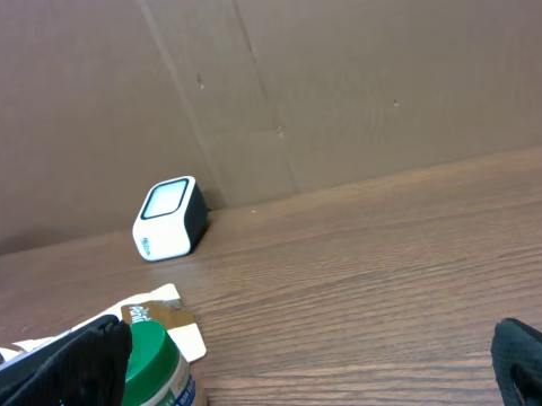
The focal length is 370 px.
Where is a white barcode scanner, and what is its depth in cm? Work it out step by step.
Location: (169, 224)
Opposite edges: (132, 229), (207, 209)
Apparent size = √((207 - 132)² + (229 - 209)²) = 78 px
Actual size ≈ 12.3 cm
Distance = focal length × actual size / apparent size = 370 × 12.3 / 78 = 58.3 cm
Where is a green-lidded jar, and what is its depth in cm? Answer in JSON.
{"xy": [159, 381], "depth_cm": 25.4}
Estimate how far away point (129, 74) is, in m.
0.609
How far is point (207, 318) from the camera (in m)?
0.413
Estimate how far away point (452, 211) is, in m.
0.468
